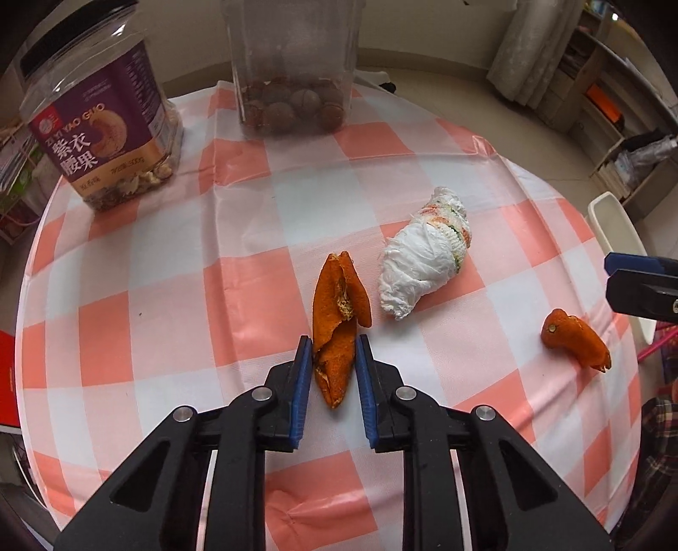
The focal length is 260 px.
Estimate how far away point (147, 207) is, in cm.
15.2
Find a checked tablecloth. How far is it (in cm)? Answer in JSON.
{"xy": [254, 263], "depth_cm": 13.8}
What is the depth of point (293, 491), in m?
0.094
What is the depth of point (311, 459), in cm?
10.2
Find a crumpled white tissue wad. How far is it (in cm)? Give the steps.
Pixel: (426, 254)
Endpoints: (397, 232), (450, 279)
Span in the image = sqrt((450 - 397)^2 + (279 - 232)^2) = 71 px
True span: about 3.6 cm
Distance from the camera = focal length * true span / span in the image = 260 * 3.6 / 71 = 13.2 cm
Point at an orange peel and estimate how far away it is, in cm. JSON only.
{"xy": [339, 322], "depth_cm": 11.6}
